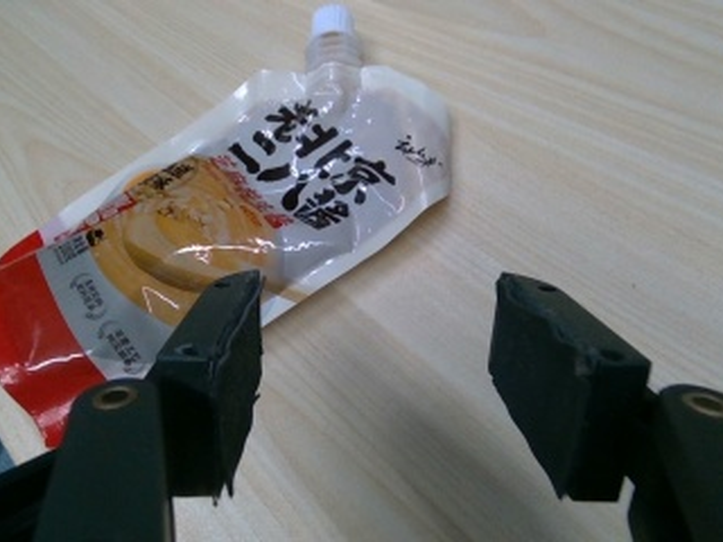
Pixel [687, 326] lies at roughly 0.14 m from the camera.
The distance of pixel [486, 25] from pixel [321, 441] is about 0.17 m.
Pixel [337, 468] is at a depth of 0.13 m.
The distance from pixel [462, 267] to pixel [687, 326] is 0.06 m.
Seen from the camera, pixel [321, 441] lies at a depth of 0.13 m.
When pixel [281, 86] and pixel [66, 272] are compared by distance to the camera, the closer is pixel [66, 272].
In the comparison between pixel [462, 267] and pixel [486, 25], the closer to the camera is pixel [462, 267].
